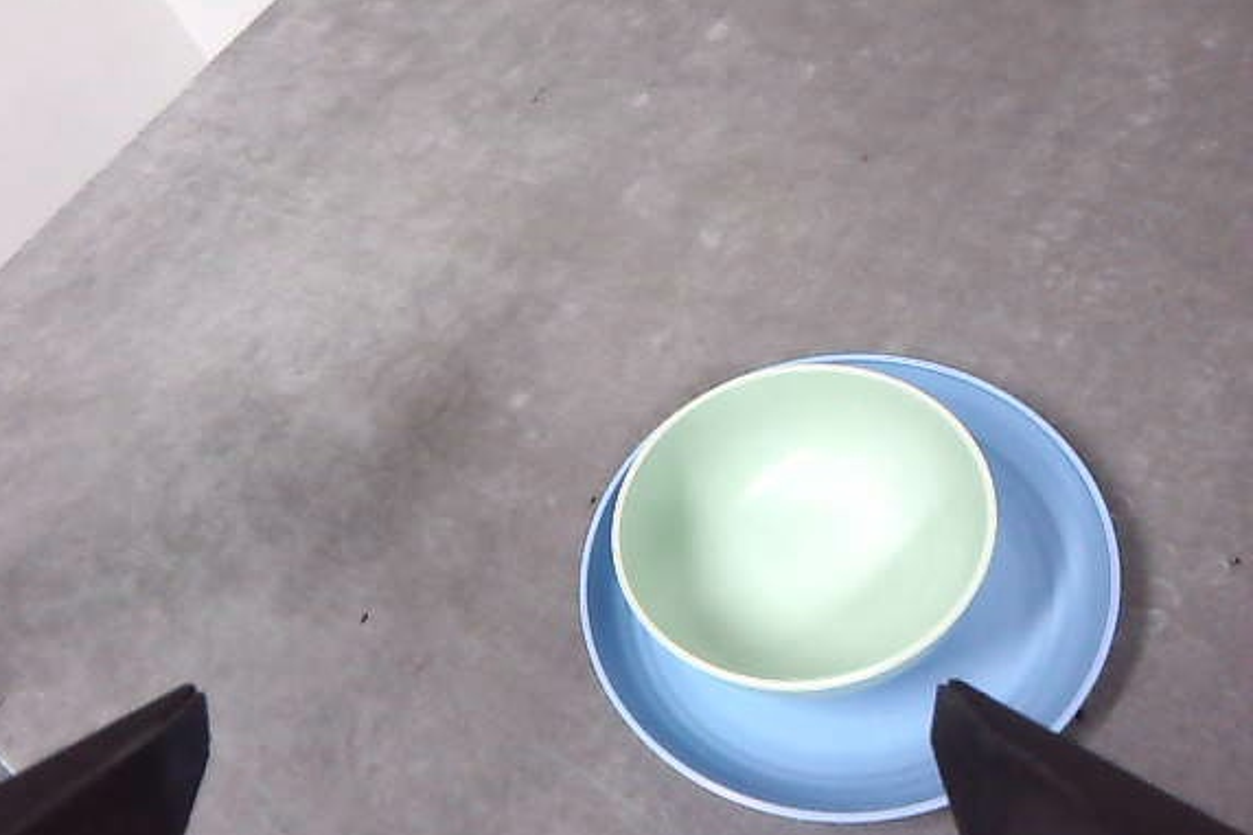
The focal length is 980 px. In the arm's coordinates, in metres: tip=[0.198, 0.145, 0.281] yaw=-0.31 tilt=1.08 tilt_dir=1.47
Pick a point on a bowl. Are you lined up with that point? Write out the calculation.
Bowl: pixel (805, 522)
Going straight down, the gripper lands: below the image
Offset right in the image ≈ 0.013 m
Offset up in the image ≈ 0.195 m
Image right, in the arm's axes = (cos(yaw), sin(yaw)) = (cos(-0.31), sin(-0.31)) = (0.952, -0.305)
Image up, in the arm's axes = (-sin(yaw), cos(yaw)) = (0.305, 0.952)
Move = offset right * image right + offset up * image up = 0.013 * (0.952, -0.305) + 0.195 * (0.305, 0.952) = (0.072, 0.182) m
Goal = tip + move = (0.198, 0.145) + (0.072, 0.182) = (0.270, 0.327) m
Distance to move = sqrt(0.072^2 + 0.182^2) = 0.196 m
Lined up (within 0.02 m)? 0.196 >= 0.02, so no
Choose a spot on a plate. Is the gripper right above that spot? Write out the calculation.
Plate: pixel (1065, 595)
Going straight down, the gripper lands: below the image
Offset right in the image ≈ 0.101 m
Offset up in the image ≈ 0.140 m
Image right, in the arm's axes = (cos(yaw), sin(yaw)) = (cos(-0.31), sin(-0.31)) = (0.952, -0.305)
Image up, in the arm's axes = (-sin(yaw), cos(yaw)) = (0.305, 0.952)
Move = offset right * image right + offset up * image up = 0.101 * (0.952, -0.305) + 0.140 * (0.305, 0.952) = (0.139, 0.102) m
Goal = tip + move = (0.198, 0.145) + (0.139, 0.102) = (0.337, 0.247) m
Distance to move = sqrt(0.139^2 + 0.102^2) = 0.172 m
Lined up (within 0.02 m)? 0.172 >= 0.02, so no
